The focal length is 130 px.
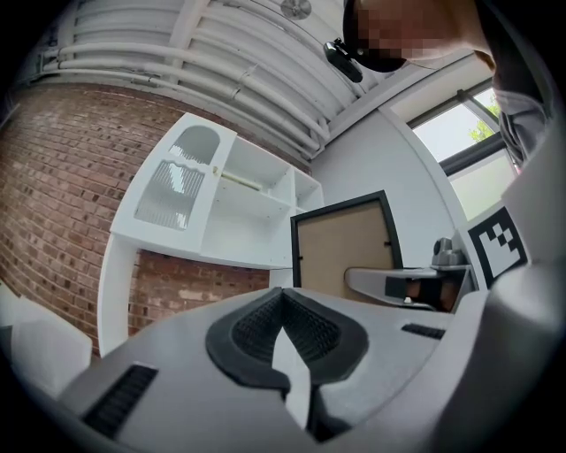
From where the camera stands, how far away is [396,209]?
0.792 m

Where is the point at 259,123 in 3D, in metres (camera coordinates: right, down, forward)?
(-0.224, -0.985, 1.095)

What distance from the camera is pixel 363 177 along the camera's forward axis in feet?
3.503

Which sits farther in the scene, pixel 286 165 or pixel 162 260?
pixel 286 165

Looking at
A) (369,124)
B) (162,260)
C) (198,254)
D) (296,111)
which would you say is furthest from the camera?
(369,124)

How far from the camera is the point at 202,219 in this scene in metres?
0.409

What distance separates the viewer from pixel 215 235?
65.5 centimetres

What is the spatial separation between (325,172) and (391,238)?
5.014 ft

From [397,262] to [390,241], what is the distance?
0.026m

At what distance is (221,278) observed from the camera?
671mm

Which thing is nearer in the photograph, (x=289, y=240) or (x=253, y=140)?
(x=289, y=240)

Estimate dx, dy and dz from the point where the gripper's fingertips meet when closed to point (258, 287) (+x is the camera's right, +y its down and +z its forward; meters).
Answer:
(-0.158, 0.333, 0.671)

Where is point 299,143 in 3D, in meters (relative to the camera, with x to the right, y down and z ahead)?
(0.185, -0.910, 1.344)

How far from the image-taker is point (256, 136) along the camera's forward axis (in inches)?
48.13

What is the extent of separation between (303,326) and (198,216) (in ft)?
1.477

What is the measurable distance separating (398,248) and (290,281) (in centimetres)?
53.7

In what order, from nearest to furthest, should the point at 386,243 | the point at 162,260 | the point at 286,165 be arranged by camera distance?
1. the point at 386,243
2. the point at 162,260
3. the point at 286,165

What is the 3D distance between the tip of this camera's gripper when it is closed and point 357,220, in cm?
12.3

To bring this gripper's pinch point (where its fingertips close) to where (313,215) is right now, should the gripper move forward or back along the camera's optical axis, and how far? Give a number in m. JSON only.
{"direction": "forward", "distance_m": 0.096}

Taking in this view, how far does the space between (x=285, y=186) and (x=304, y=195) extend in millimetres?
311

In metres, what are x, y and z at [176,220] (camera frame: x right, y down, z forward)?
(-0.342, -0.015, 0.363)

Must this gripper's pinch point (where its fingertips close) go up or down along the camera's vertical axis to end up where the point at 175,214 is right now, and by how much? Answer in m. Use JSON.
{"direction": "up", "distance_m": 0.089}

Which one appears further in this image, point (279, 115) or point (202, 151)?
point (279, 115)

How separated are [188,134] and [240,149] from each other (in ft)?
0.998

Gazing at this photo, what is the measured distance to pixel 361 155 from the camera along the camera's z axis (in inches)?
44.06

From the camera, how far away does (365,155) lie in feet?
3.540

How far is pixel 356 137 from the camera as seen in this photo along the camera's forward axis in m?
1.191
